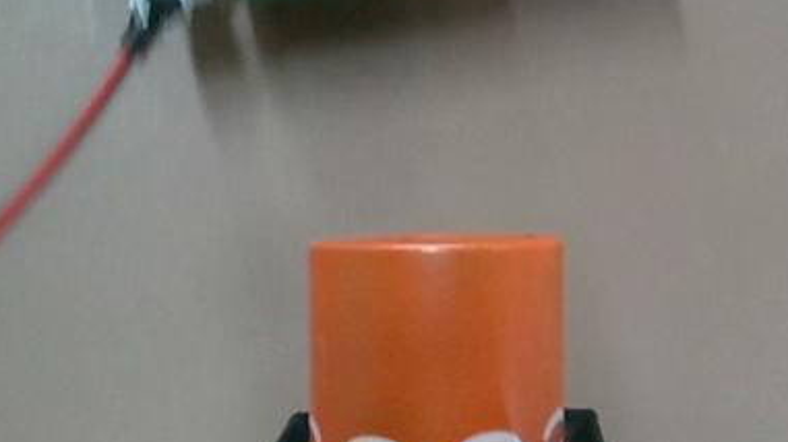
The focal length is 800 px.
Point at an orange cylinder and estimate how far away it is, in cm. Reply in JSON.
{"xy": [435, 329], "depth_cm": 12.0}
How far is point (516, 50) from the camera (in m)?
0.311
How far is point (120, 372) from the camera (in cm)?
26.5
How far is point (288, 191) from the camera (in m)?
0.284
